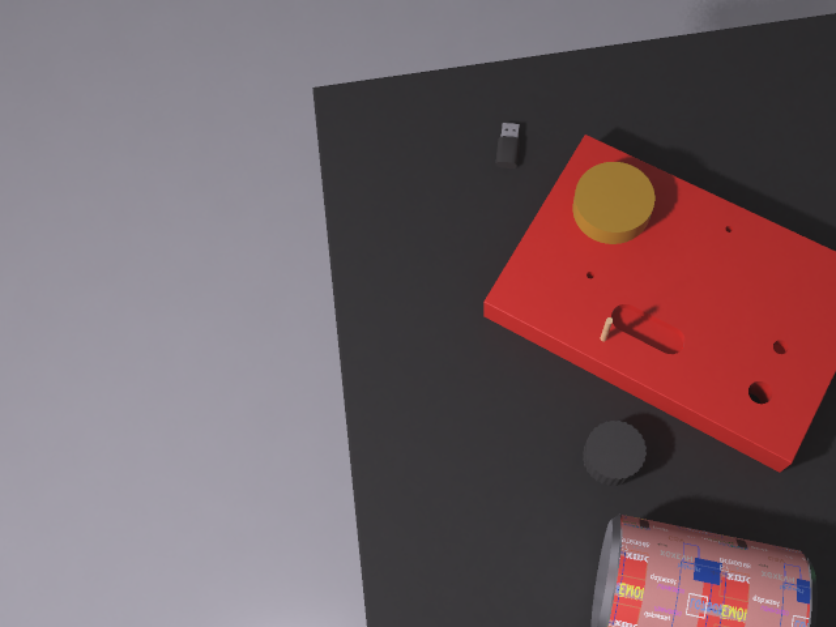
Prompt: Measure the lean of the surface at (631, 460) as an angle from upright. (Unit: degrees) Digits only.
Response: 90

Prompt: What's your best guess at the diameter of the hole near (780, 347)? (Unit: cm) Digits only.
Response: 0.9

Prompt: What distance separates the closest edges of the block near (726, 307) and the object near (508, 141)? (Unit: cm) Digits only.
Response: 3.4

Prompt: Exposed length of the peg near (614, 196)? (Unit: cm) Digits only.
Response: 1.8

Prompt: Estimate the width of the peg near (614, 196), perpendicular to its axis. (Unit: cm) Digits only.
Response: 5.1

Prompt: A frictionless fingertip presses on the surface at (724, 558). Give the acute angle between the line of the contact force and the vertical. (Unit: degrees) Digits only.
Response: 32

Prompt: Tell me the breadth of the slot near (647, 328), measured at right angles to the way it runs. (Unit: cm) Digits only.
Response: 1.9

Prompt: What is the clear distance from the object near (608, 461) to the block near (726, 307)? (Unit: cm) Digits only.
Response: 2.5

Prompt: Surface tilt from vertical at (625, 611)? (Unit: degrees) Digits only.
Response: 59

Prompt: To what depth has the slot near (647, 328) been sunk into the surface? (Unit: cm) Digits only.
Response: 0.8

